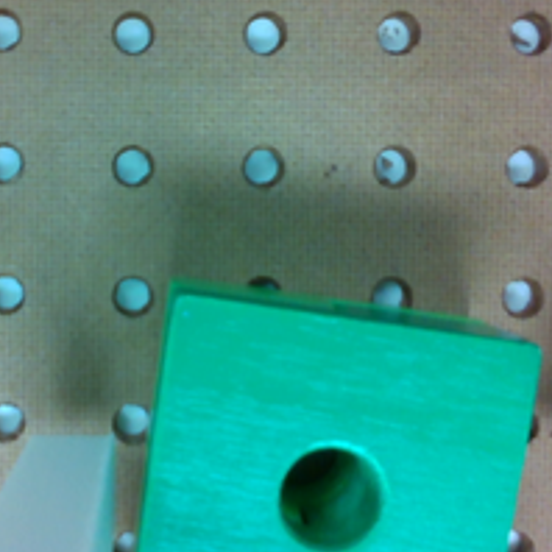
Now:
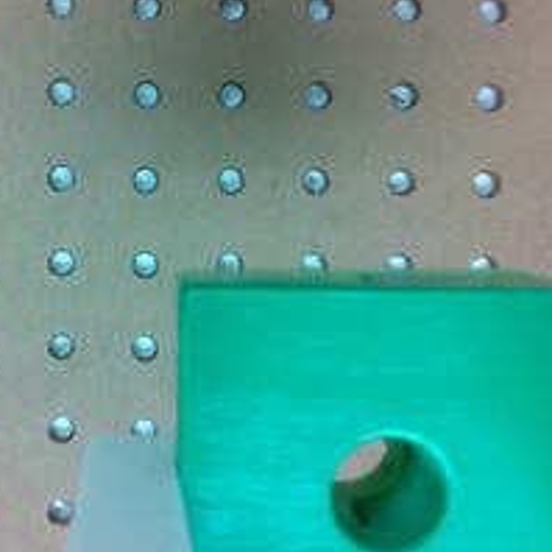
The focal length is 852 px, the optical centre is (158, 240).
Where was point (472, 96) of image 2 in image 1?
out of view
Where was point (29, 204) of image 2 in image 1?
out of view
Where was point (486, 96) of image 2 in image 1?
out of view
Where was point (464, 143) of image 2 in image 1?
out of view
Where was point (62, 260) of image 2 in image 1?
[6, 289]
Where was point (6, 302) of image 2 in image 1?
out of view
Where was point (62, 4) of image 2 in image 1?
out of view
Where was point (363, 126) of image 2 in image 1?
[469, 81]
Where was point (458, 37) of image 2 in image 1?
out of view
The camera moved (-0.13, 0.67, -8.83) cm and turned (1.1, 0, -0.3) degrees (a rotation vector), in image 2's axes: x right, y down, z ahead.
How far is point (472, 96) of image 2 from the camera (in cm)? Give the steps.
Match in image 1: out of view, so can't triangulate
Depth ≈ 25.3 cm
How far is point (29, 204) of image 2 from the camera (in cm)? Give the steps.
Match in image 1: out of view, so can't triangulate
Depth ≈ 25.3 cm
